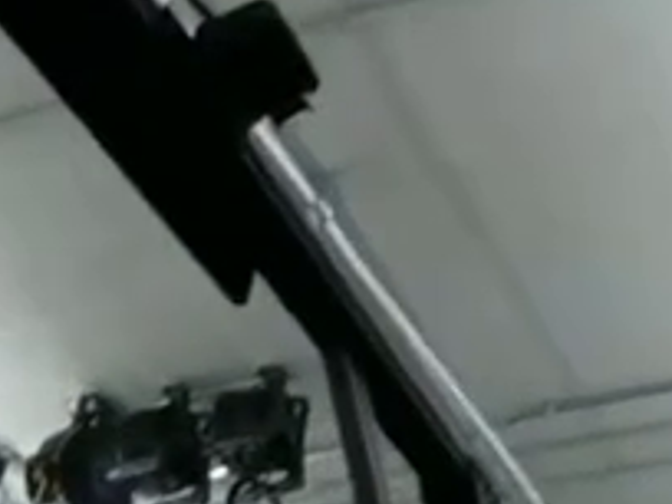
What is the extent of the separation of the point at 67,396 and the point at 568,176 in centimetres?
156.4

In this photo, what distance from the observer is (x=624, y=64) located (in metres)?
2.067

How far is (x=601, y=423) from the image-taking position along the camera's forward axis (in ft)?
9.413

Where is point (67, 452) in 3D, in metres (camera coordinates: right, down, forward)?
(-0.697, 0.543, 3.005)

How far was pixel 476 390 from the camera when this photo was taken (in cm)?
287.0

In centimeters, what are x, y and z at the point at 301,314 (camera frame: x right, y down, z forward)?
(-1.9, 4.0, 69.3)

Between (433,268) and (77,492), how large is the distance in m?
1.179

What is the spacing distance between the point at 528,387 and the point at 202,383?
874 mm

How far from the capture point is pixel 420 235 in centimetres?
249.3

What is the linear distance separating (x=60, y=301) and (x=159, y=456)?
0.456 metres

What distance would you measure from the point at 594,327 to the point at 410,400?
195.4 cm

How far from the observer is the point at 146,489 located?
2.935 metres

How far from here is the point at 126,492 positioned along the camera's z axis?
2960 mm

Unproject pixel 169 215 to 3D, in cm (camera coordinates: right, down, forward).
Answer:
(-8.8, -1.8, 62.7)

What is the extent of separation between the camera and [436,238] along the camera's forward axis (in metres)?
2.493

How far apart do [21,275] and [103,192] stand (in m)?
0.385

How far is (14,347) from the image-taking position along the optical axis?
116.93 inches

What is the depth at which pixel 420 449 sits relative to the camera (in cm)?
79.1
